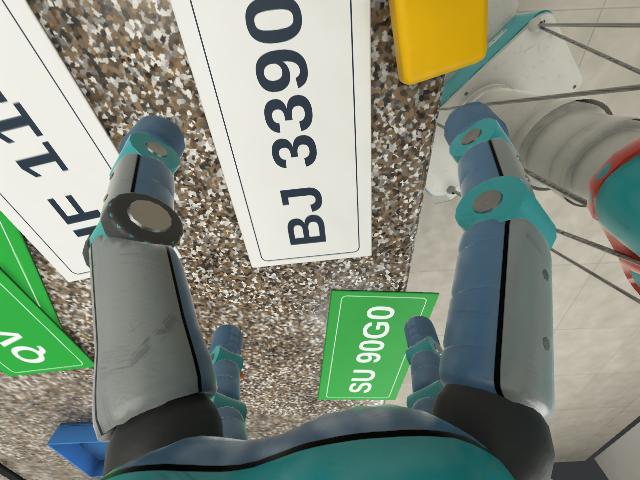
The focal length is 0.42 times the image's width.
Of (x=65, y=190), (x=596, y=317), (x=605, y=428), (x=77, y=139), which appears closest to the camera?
(x=77, y=139)

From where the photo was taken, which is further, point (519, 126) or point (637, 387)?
point (637, 387)

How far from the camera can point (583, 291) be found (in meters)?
1.506

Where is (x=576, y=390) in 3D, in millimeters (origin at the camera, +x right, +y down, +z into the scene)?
(1882, 1104, 2075)

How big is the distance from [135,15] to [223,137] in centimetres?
11.1

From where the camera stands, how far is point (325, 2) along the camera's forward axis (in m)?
0.228

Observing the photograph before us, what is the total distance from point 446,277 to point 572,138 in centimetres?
105.1

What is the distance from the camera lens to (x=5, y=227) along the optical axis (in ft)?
1.089

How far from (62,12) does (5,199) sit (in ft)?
0.685

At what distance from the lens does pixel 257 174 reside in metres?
0.305

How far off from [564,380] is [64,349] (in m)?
2.755

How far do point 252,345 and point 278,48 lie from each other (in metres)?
0.419

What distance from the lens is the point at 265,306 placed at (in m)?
0.423

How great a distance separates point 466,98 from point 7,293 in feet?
3.274

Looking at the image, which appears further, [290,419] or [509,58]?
[509,58]

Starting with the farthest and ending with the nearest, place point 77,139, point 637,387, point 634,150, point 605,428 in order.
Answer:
point 605,428 > point 637,387 > point 77,139 > point 634,150

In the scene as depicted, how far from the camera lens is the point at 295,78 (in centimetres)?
25.7

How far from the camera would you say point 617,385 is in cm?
205.3

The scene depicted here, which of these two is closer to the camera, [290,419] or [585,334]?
[290,419]

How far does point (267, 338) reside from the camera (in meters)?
0.464

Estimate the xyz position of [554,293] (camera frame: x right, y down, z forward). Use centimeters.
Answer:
(125.0, 28.5, 150.7)

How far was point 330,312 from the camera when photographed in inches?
16.88

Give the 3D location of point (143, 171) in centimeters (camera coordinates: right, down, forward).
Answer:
(-4.3, -1.7, 6.9)
